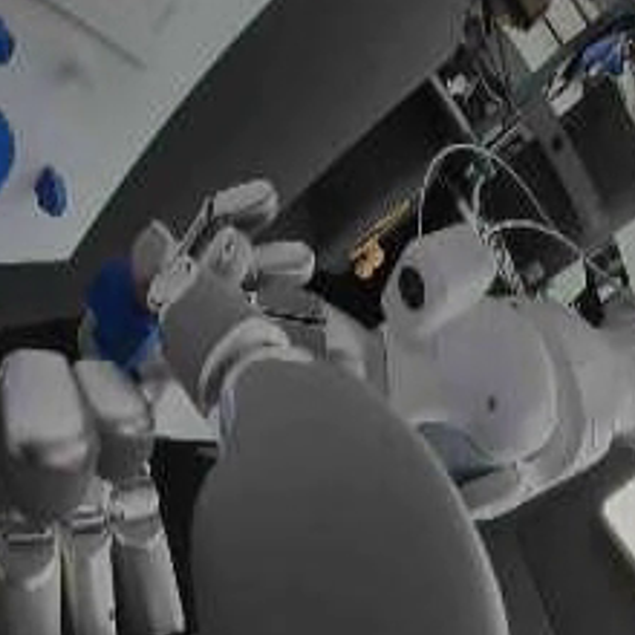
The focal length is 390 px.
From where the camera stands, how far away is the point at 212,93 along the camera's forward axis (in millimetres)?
290

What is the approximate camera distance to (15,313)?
29.6 cm

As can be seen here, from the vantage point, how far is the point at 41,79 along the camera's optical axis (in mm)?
157

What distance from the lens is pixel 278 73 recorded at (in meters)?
0.34

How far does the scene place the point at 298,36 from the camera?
1.016 ft

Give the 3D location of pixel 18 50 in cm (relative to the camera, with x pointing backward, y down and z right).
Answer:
(-13.4, -11.0, -12.6)

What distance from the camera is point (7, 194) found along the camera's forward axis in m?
0.19

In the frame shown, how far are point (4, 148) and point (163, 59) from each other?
0.11m

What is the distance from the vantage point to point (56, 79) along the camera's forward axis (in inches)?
6.50

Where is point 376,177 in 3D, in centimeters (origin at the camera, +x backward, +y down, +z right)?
(-130.1, -36.5, 20.5)

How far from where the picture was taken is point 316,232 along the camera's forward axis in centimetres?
138.9

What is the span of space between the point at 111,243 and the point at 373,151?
1.06 m

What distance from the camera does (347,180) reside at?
52.10 inches

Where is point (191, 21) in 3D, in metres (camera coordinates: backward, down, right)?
(-0.210, -0.146, -0.063)

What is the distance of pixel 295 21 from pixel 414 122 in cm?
102.9

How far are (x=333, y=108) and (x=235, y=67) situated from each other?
21.5 centimetres
